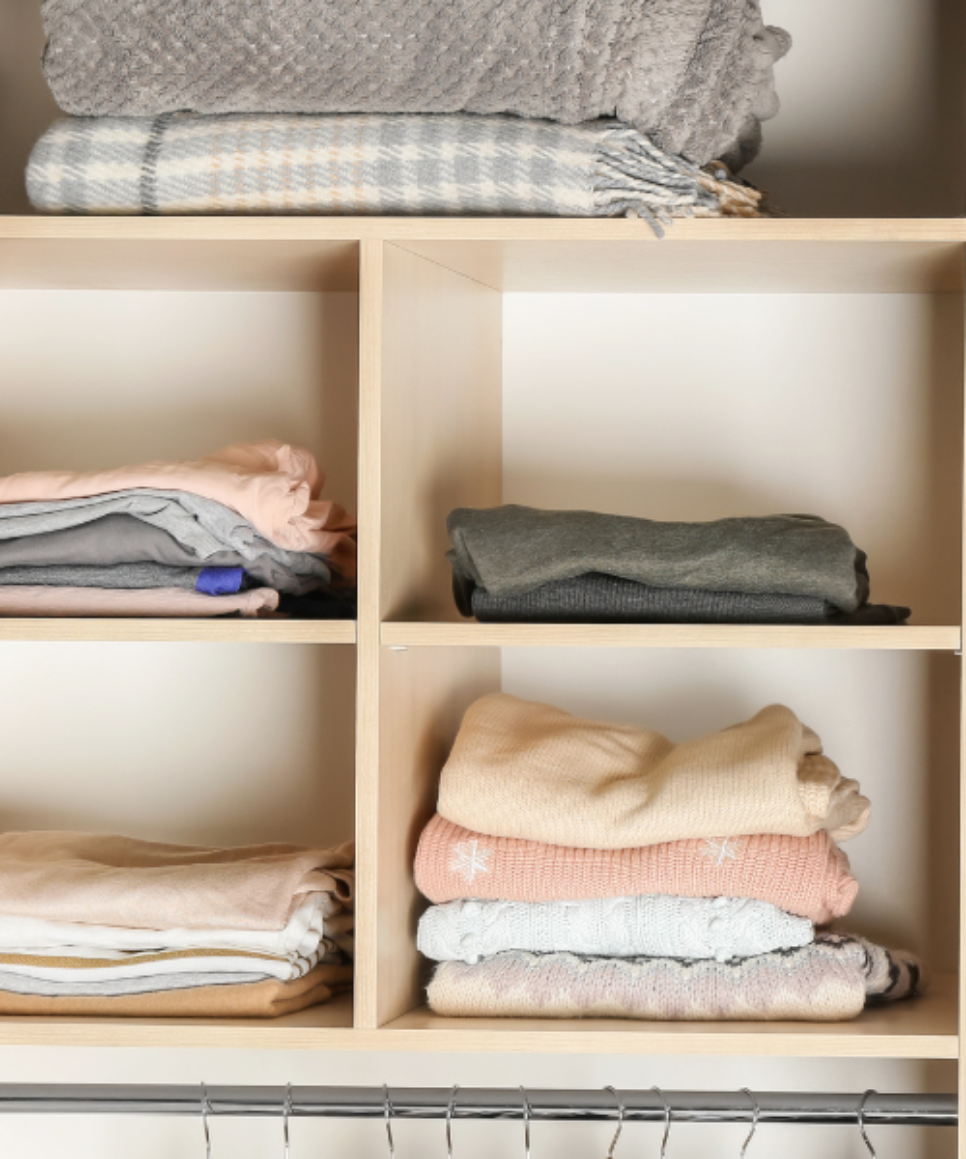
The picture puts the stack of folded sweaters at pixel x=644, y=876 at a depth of 4.5 feet.
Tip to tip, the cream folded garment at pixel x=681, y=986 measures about 1.2 feet.
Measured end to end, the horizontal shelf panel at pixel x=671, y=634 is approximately 1.3 feet.
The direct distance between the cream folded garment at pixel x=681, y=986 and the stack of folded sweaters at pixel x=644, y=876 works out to 0.3 feet.
